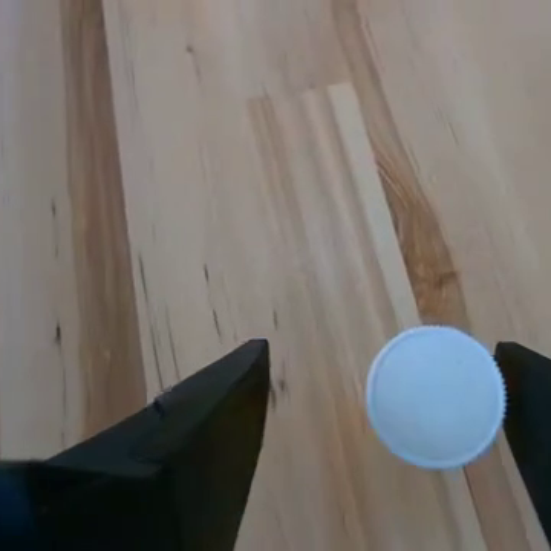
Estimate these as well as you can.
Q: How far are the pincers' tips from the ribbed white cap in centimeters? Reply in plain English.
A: Close to 1.9cm.
